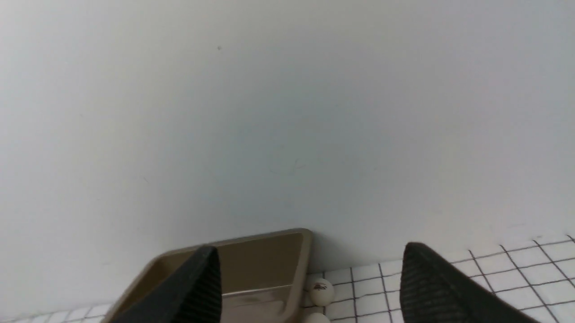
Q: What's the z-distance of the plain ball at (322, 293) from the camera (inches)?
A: About 24.1 inches.
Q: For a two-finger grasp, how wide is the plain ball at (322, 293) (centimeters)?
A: About 3.8 centimeters.
